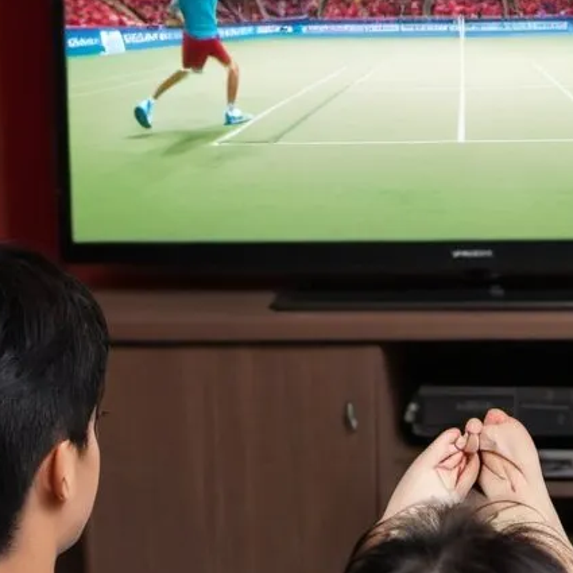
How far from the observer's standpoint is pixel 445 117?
3.38 m

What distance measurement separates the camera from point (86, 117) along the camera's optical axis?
348 cm

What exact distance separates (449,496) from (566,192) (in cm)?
150

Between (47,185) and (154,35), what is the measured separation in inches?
19.7

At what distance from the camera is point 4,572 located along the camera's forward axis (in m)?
1.42

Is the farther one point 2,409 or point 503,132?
point 503,132

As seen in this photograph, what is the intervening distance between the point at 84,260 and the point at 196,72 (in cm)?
48

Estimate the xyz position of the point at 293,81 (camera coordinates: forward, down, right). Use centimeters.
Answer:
(342, -44, 2)

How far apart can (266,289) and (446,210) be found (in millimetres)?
495

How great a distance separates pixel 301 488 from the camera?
10.7ft

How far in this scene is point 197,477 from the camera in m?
3.29

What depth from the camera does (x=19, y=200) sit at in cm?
377

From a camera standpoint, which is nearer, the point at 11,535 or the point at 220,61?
the point at 11,535

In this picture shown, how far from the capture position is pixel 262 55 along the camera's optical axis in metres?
3.43

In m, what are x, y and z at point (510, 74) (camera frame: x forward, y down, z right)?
(3.34, -0.45, 0.47)

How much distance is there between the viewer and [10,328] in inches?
56.0

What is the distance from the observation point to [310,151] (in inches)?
135

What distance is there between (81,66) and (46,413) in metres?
2.14

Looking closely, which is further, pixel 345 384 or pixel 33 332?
pixel 345 384

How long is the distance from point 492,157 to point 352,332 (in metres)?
0.50

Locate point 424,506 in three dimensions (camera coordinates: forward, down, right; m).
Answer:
(1.31, 0.18, 0.11)
